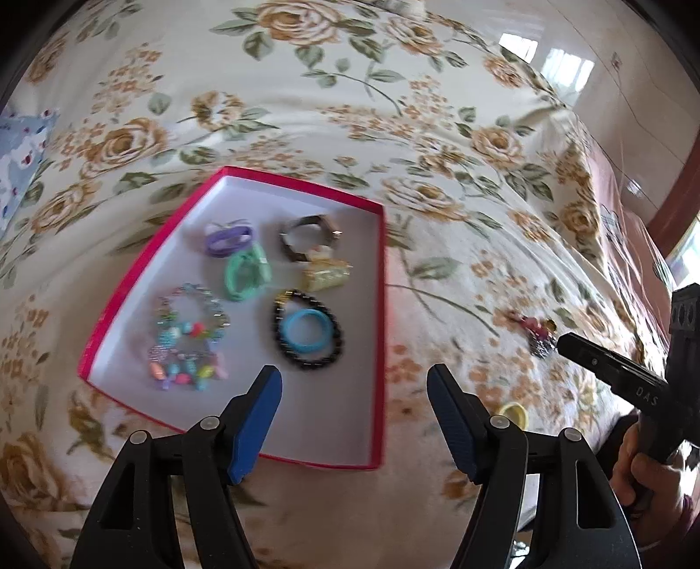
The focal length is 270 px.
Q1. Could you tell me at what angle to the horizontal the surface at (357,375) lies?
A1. 3 deg

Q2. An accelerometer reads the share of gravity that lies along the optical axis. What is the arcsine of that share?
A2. 49 deg

